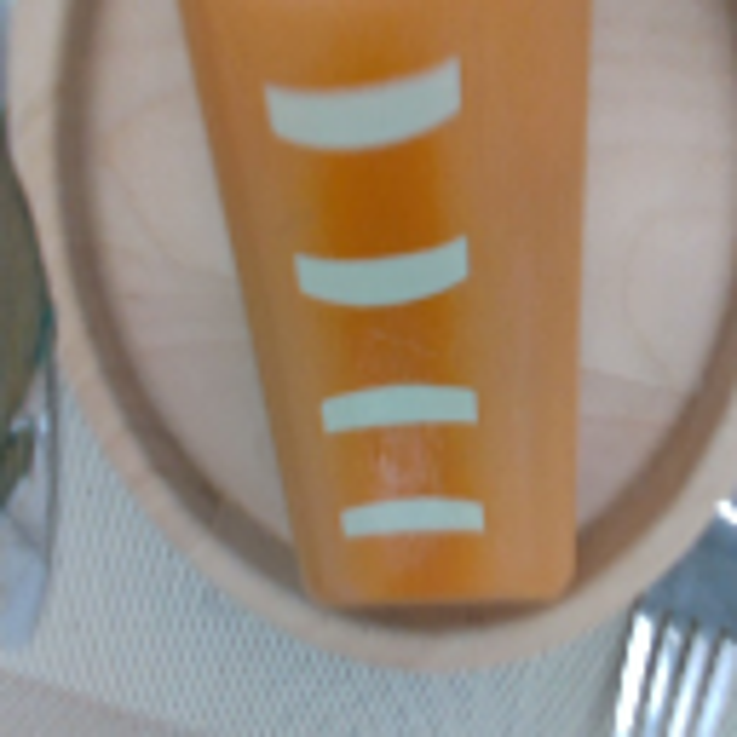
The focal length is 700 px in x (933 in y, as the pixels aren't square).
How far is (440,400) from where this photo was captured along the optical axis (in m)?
0.106

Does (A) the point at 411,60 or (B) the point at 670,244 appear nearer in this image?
(A) the point at 411,60

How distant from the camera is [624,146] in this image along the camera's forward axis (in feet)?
0.385

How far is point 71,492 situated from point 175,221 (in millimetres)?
57

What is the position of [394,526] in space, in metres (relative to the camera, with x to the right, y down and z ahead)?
(0.004, 0.018, 0.114)

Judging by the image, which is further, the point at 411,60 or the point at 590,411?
the point at 590,411

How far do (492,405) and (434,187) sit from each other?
0.028 meters

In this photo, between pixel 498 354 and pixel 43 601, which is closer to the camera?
pixel 498 354

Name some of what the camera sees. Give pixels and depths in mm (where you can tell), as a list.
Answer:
- round tan plate (129, 434)
- orange-yellow bread loaf (388, 290): 99 mm

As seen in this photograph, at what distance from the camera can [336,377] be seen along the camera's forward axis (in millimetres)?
104

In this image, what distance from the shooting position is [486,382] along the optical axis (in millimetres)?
106

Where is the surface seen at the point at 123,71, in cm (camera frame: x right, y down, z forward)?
(-3.9, -3.6, 11.3)

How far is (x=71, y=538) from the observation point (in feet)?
0.504

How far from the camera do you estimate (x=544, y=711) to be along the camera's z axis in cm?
17.2

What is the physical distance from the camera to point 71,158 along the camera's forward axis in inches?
4.57

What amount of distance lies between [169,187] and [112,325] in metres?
0.022

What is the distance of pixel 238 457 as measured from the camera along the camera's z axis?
13.8 cm

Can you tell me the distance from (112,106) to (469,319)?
64 millimetres
